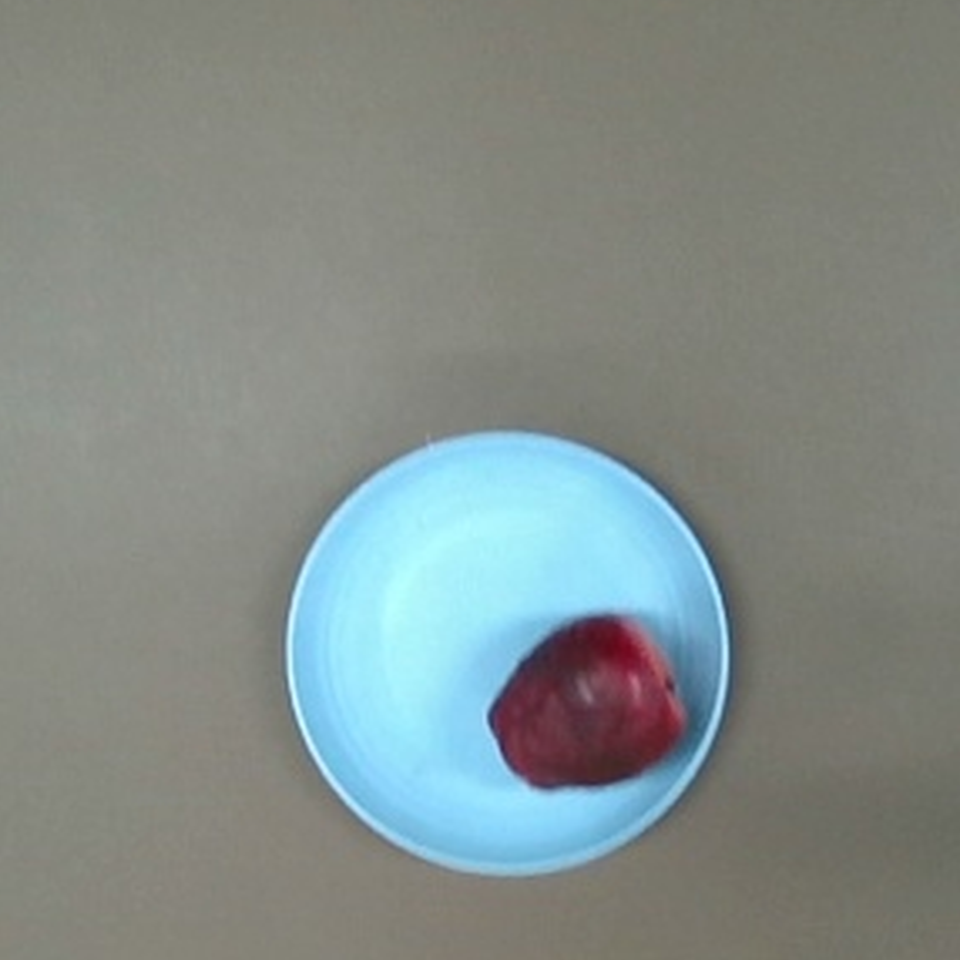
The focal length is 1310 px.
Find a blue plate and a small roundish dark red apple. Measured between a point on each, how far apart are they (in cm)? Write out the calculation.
Blue plate: pixel (481, 542), depth ≈ 59.6 cm
Small roundish dark red apple: pixel (585, 713), depth ≈ 54.3 cm
Gap in the image plane ≈ 8.7 cm
Depth gap = 59.6 − 54.3 = 5.3 cm
Total distance = √(gap in the image plane² + depth gap²) = √(8.7² + 5.3²) = 10.2 cm
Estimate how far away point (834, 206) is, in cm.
56.8
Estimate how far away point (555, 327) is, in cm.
58.6
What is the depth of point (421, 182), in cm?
58.3
